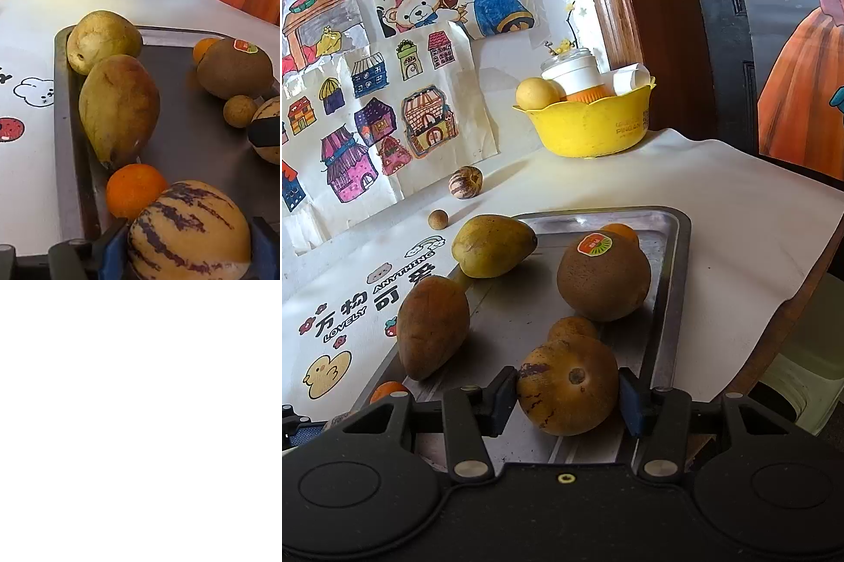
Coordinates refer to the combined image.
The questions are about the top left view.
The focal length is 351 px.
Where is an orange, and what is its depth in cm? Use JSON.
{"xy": [135, 196], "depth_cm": 16.9}
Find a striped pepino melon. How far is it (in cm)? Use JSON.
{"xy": [189, 238], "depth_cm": 11.8}
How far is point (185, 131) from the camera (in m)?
0.258
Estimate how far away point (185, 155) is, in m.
0.238
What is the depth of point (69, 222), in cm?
15.7
